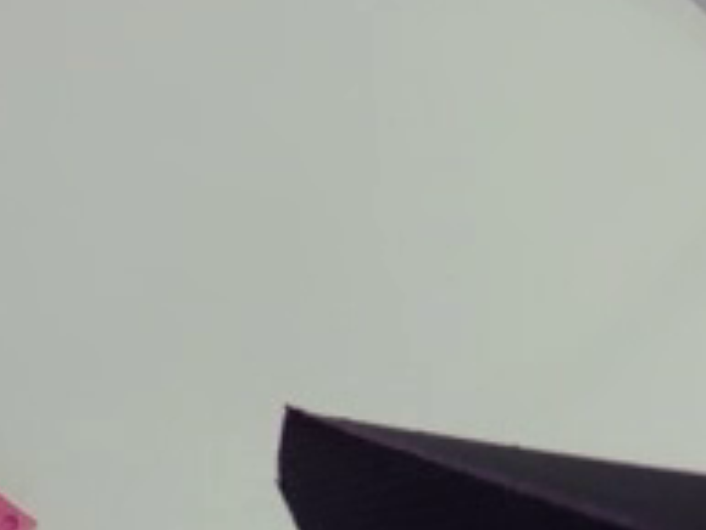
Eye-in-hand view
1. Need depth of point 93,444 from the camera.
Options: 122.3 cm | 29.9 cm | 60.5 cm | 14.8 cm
29.9 cm
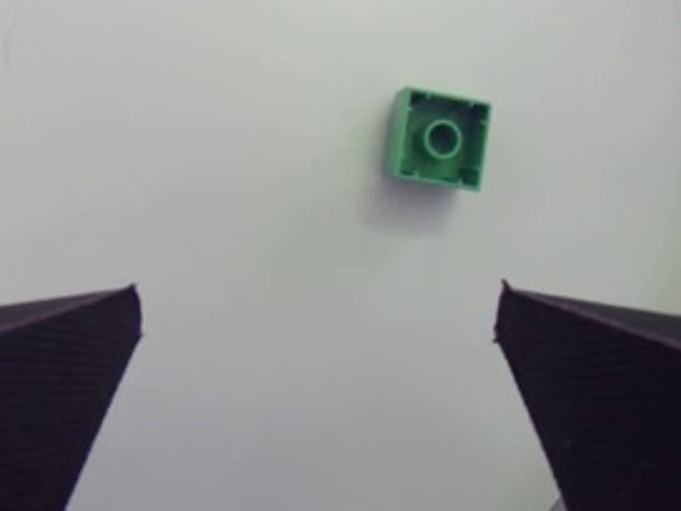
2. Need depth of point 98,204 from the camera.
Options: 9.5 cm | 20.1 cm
20.1 cm
